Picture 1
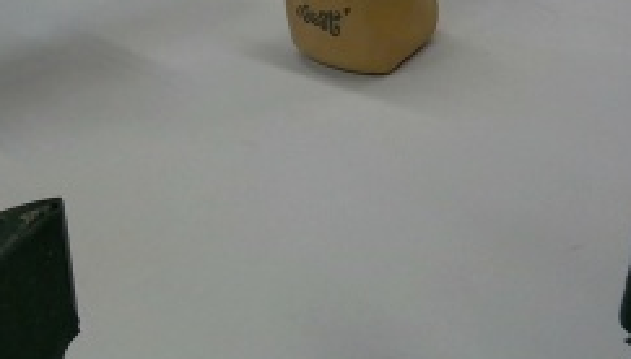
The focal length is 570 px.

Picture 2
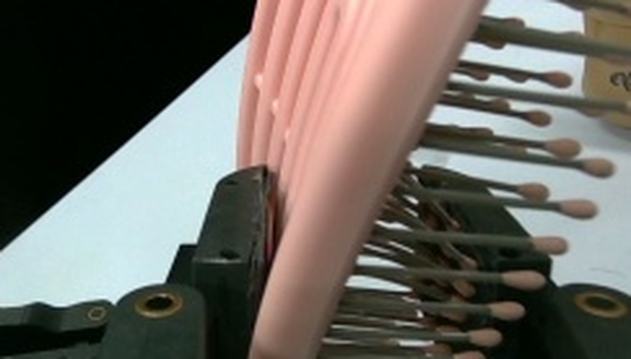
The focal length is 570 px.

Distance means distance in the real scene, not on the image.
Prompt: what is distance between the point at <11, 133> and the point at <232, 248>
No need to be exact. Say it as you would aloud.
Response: one thousand one hundred thirty-five millimetres

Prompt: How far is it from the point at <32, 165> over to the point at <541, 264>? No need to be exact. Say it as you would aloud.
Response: one thousand one hundred seventy-nine millimetres

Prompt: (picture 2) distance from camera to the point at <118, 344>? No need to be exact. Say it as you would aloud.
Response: sixty-two millimetres

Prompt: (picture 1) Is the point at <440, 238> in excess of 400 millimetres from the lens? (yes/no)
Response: no

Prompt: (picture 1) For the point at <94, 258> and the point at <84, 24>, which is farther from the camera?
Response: the point at <84, 24>

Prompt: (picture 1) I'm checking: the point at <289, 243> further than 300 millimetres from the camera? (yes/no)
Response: no

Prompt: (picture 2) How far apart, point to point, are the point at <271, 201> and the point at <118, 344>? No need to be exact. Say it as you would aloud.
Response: forty-eight millimetres

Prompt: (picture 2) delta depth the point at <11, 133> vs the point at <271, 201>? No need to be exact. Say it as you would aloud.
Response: nine hundred forty-nine millimetres

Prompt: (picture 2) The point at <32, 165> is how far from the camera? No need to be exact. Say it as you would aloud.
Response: one thousand ninety-seven millimetres

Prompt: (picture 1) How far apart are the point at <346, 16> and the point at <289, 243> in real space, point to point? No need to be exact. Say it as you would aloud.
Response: one hundred twenty-six millimetres

